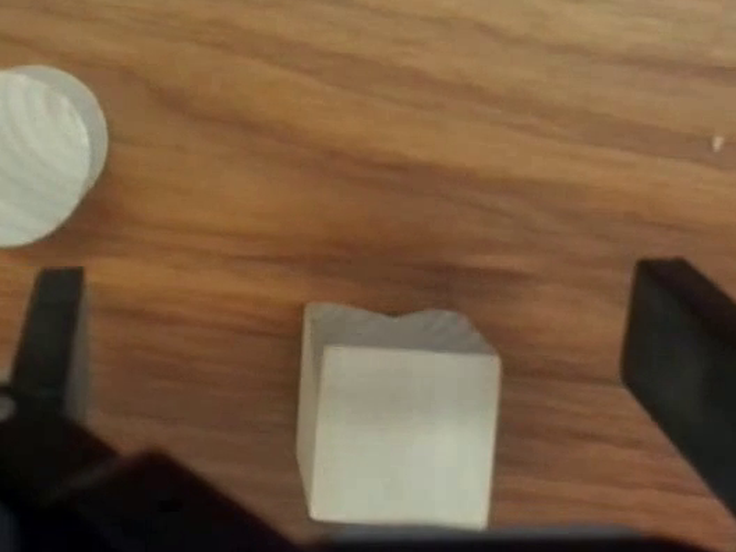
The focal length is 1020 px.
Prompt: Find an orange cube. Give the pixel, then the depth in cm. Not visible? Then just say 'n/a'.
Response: n/a

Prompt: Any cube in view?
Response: yes

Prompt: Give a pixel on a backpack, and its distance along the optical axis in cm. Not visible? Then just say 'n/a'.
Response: n/a

